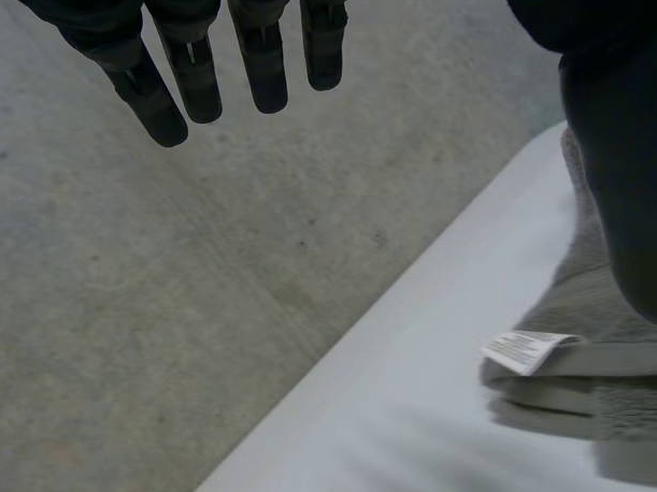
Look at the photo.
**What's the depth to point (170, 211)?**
Approximately 23.8 inches

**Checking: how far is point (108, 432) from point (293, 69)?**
Approximately 23.8 inches

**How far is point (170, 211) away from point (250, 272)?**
Approximately 5.6 inches

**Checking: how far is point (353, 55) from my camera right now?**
Approximately 30.0 inches

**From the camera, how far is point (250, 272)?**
Approximately 24.8 inches

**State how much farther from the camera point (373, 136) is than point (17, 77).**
Approximately 7.1 inches

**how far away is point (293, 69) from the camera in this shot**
Approximately 28.0 inches

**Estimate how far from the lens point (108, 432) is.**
Approximately 20.9 inches

